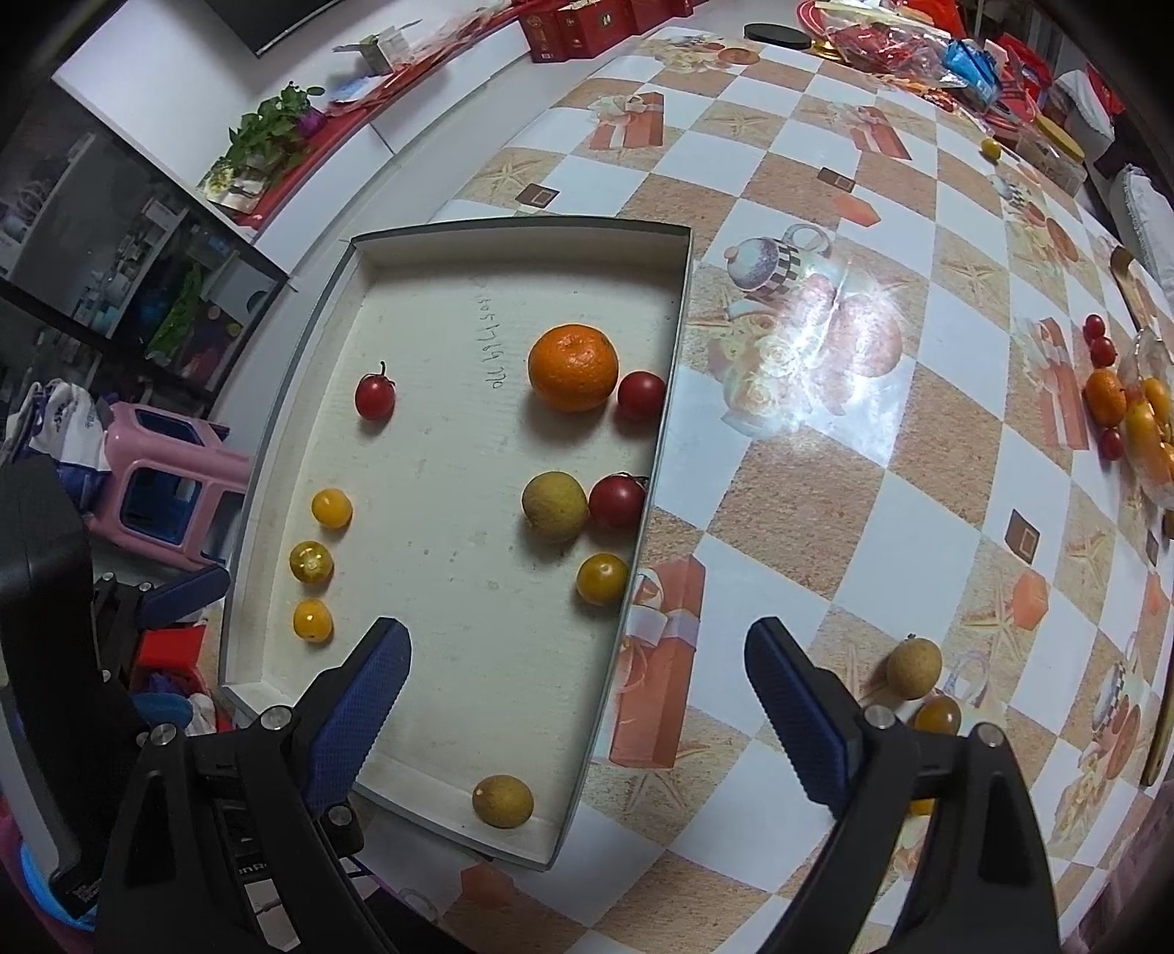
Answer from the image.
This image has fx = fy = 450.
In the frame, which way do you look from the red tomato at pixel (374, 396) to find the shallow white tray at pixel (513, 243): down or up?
Up

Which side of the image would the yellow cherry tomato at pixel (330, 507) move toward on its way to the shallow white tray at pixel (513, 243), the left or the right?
Right

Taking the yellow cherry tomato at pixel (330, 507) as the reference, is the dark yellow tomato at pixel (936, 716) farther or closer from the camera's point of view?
Closer

